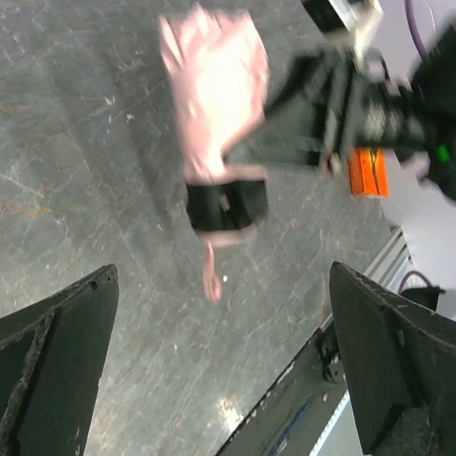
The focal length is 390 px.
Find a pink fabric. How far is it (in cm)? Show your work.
Location: (213, 51)
Edge pixels: (205, 11), (236, 179)
Span in pixels = sqrt((236 - 205)**2 + (179 - 11)**2) = 171 px
Actual span ~ 12.2 cm
Depth = focal length * actual span / span in pixels = 390 * 12.2 / 171 = 27.8 cm
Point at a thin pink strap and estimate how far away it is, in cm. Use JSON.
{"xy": [210, 279], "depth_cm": 41.1}
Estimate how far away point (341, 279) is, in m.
0.13
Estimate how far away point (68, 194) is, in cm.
33.4
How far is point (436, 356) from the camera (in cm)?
7.3
